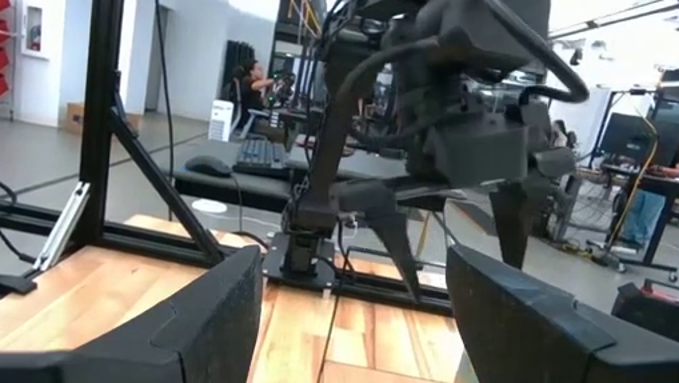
The spot at pixel 594,220 — depth? Give it in meters. Leave out the unit. Answer: 4.16
Which is nearest the camera out of the spot at pixel 231,296 and the spot at pixel 662,196? Answer: spot at pixel 231,296
Is it the spot at pixel 663,36 or the spot at pixel 296,322 that's closer to the camera? Answer: spot at pixel 296,322
Distance of the spot at pixel 410,278 from the lens? Give it in meters. Leave out the unit. Answer: 0.34
Estimate the distance between the camera and the spot at pixel 588,270. Give it in meters. Leave out the unit. Answer: 3.67
Work out how far the spot at pixel 231,296 is from the spot at pixel 663,36. Give it in meters. Leave out the unit. Answer: 5.79
